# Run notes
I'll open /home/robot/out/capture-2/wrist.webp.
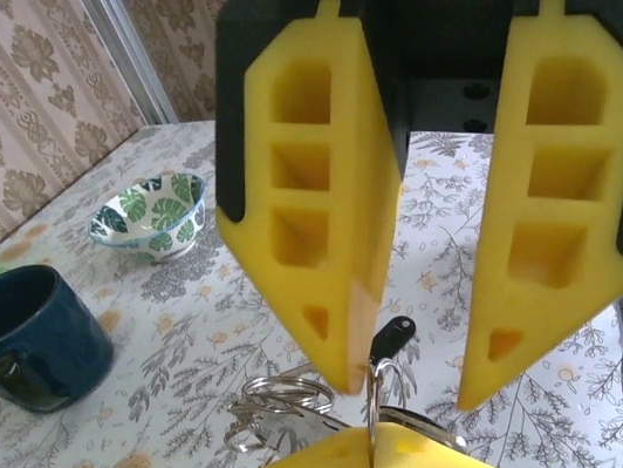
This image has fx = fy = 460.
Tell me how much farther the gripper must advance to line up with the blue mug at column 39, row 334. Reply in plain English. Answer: 19.8 cm in the pointing direction.
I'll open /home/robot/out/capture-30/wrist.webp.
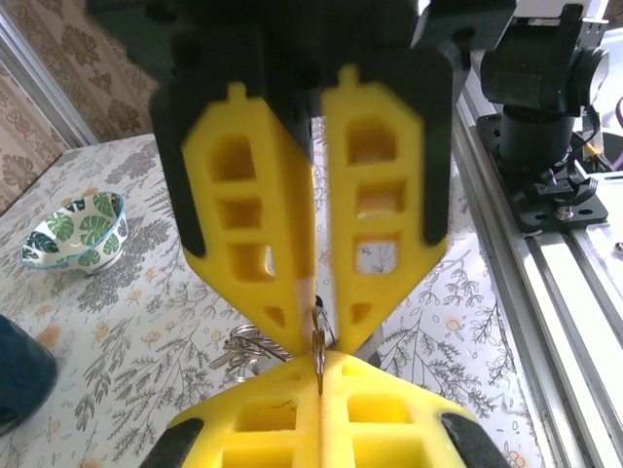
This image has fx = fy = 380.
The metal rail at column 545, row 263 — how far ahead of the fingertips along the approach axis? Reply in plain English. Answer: About 20.2 cm.
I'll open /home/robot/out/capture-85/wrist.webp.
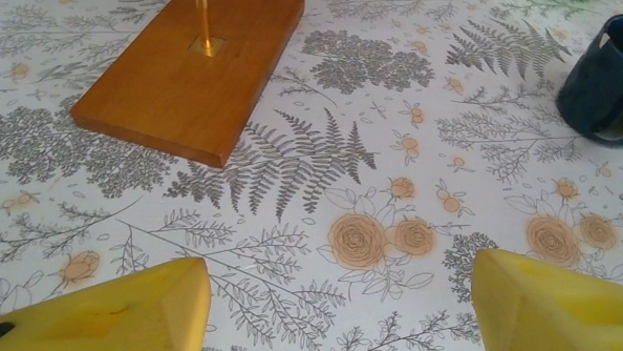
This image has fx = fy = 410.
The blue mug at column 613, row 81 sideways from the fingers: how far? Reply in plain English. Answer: Something like 22.2 cm to the right.
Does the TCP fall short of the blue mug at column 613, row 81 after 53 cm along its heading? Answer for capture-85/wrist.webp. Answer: no
